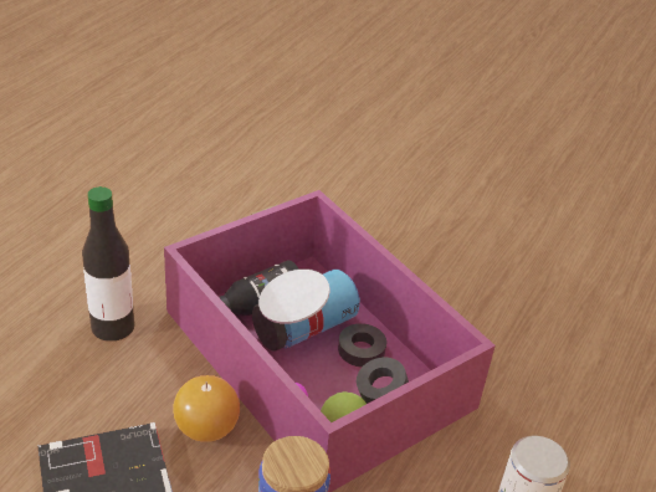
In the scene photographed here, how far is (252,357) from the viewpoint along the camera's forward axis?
1.157 m

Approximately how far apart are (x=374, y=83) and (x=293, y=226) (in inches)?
23.60

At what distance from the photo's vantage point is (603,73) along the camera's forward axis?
200.9 centimetres

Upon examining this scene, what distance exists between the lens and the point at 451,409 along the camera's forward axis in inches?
47.65

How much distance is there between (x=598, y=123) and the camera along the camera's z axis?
1.850 meters

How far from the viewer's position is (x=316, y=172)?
1.650 meters

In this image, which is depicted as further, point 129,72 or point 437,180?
point 129,72

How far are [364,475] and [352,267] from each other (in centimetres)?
33.5

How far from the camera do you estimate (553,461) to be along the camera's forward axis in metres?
1.045

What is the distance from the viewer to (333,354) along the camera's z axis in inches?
51.59

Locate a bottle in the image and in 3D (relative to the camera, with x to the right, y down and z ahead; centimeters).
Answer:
(107, 271), at (-28.5, 3.3, 122.2)

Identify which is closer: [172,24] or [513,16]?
[172,24]

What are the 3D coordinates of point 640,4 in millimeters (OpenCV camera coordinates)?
(761, -588, 2298)

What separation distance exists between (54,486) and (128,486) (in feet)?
0.280

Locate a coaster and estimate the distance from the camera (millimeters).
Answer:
(293, 296), 1267 millimeters

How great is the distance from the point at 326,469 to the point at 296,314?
0.281 metres

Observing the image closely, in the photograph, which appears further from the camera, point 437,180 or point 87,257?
point 437,180

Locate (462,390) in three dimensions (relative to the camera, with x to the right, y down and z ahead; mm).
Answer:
(172, 185, 1199)

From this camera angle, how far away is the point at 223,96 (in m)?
1.821
